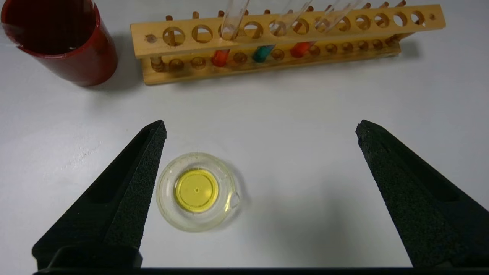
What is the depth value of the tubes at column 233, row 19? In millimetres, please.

Approx. 241 millimetres.

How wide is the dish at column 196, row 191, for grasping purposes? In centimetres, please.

Approx. 10.1 centimetres.

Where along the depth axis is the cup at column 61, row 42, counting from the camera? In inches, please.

Approx. 11.1 inches.

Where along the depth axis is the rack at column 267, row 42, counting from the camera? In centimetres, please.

Approx. 28.2 centimetres.

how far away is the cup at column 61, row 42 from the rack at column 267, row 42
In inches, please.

Approx. 9.4 inches.

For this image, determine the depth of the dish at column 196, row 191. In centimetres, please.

Approx. 32.0 centimetres.

